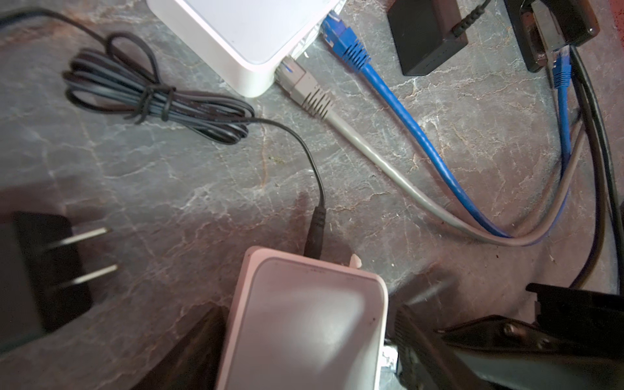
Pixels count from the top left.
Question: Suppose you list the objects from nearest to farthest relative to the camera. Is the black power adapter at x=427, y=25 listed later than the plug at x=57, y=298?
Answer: Yes

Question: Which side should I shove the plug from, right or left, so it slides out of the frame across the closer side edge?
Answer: Right

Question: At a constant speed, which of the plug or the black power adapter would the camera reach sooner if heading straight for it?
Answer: The plug

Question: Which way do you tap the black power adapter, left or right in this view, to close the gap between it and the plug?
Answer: Left

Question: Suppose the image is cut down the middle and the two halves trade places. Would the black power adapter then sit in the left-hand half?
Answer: Yes

